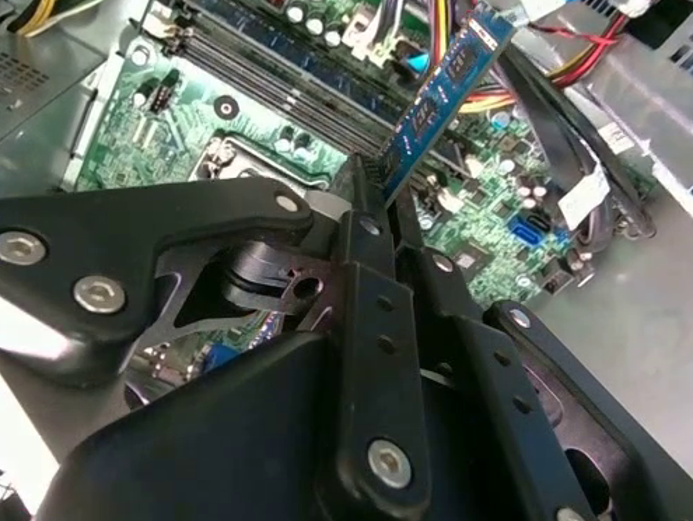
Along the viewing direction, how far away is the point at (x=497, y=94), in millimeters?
202 mm from the camera.

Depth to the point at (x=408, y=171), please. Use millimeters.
149 mm or so.

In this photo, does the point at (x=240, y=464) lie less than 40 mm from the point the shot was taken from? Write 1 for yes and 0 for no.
0

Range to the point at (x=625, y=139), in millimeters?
Somewhere near 211 mm.

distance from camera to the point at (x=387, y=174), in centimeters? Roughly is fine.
16 cm or so.

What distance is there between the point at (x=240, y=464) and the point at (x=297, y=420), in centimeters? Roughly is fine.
About 1 cm.

